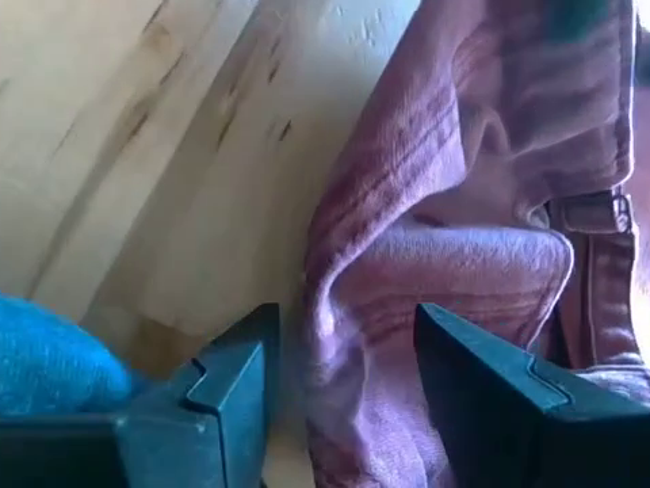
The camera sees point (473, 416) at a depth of 0.077 m.
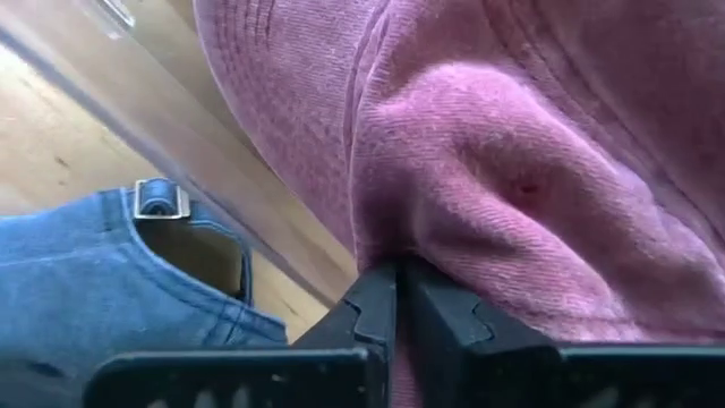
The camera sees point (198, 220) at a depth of 0.159 m.
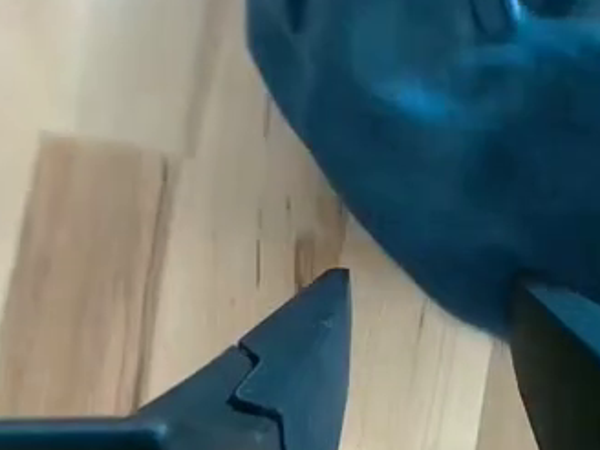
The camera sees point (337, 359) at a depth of 0.088 m.
